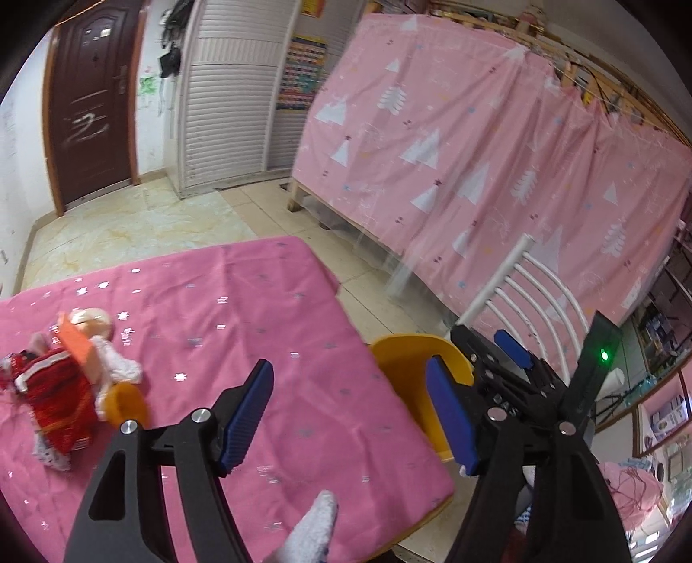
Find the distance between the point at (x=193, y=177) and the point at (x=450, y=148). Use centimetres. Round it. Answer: 175 centimeters
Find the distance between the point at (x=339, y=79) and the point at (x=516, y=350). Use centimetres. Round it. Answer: 167 centimeters
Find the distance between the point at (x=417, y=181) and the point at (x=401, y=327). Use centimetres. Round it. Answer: 74 centimeters
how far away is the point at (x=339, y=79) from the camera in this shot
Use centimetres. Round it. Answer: 121 centimeters
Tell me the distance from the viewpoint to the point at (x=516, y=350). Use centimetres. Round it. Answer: 24 centimeters
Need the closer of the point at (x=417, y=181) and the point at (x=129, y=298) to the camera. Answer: The point at (x=129, y=298)
